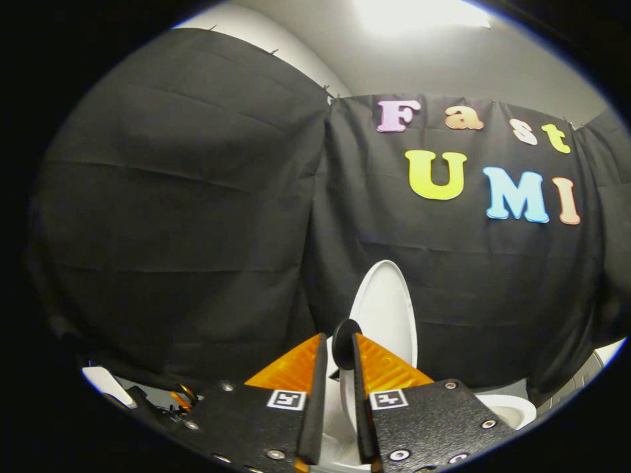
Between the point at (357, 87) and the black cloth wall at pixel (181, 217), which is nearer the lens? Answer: black cloth wall at pixel (181, 217)
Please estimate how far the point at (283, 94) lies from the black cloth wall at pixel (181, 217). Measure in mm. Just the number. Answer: 929
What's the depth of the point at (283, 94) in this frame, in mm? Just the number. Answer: 968
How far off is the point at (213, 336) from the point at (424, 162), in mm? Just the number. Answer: 1399
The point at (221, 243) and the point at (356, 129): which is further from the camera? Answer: point at (356, 129)
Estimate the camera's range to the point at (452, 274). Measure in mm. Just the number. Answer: 856
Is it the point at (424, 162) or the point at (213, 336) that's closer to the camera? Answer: point at (213, 336)
